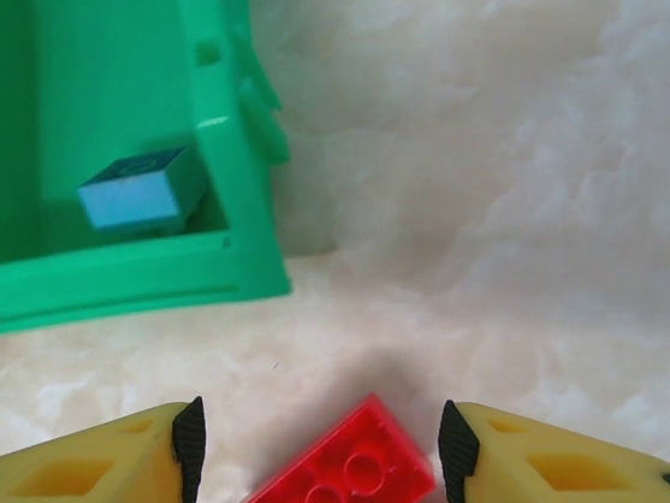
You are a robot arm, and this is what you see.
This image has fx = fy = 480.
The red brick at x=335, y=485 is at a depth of 5.8 inches.
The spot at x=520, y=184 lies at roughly 6.7 inches from the camera.
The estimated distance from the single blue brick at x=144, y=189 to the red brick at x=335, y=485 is 4.4 inches.
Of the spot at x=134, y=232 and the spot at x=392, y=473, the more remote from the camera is the spot at x=134, y=232.
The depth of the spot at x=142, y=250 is 5.6 inches.
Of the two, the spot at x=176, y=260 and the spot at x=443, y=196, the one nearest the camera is the spot at x=176, y=260.
